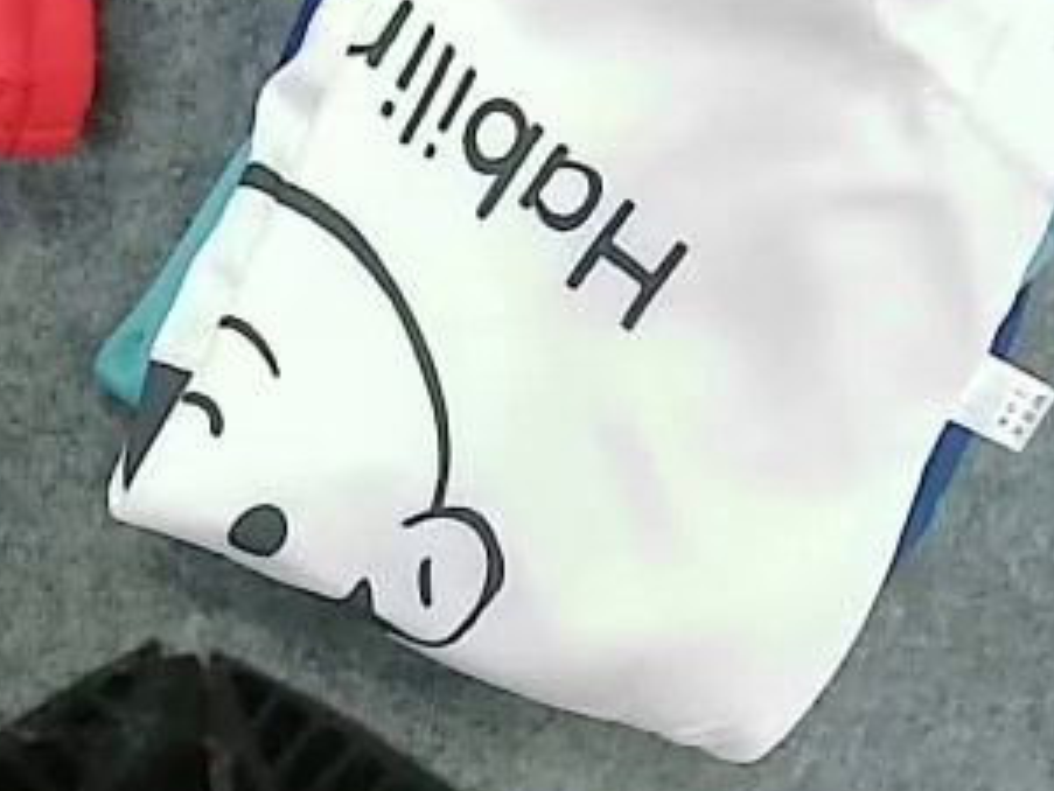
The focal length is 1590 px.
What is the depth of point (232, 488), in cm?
26.5
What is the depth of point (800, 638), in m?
0.308
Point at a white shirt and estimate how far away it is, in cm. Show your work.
Location: (621, 334)
Edge pixels: (300, 16), (1042, 402)
Size in pixels = sqrt((1042 - 300)^2 + (402 - 16)^2) = 836 px
Actual size ≈ 15.9 cm
Depth = focal length * actual size / size in pixels = 1590 * 15.9 / 836 = 30.2 cm
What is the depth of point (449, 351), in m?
0.275
